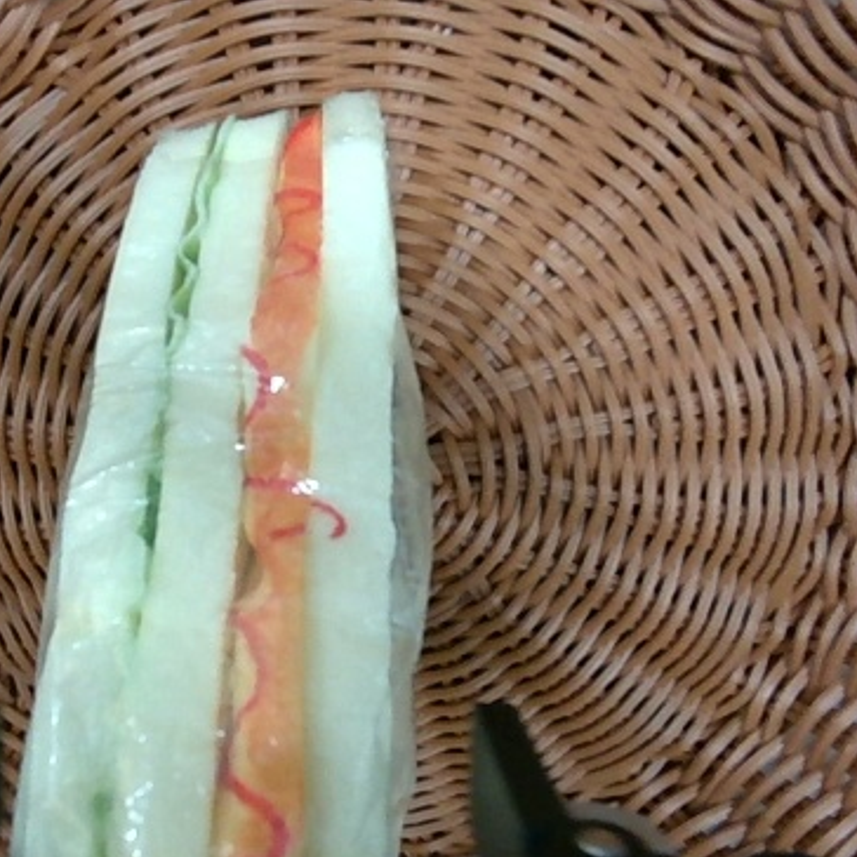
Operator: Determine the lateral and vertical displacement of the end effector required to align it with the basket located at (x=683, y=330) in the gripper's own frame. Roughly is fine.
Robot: right: 9 centimetres, then up: 7 centimetres
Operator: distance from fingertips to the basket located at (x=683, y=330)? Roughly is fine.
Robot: 12 centimetres
